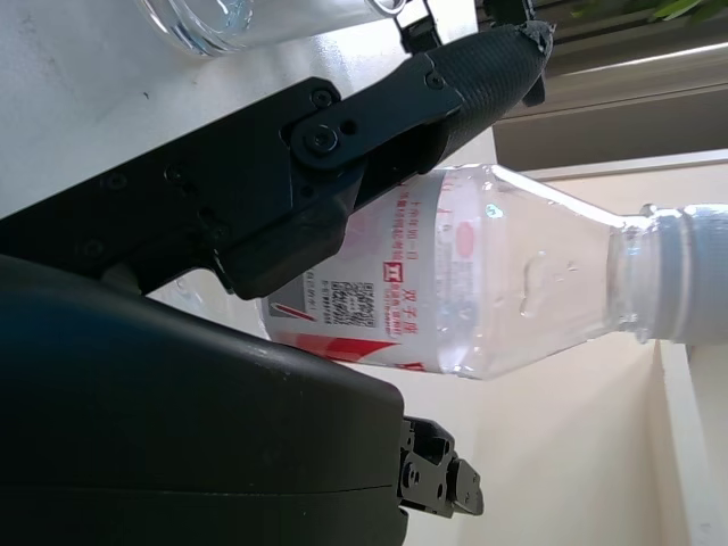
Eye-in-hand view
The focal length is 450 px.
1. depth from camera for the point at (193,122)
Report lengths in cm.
16.8 cm
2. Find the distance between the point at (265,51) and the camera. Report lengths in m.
0.200 m
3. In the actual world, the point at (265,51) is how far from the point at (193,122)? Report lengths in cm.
5.7 cm
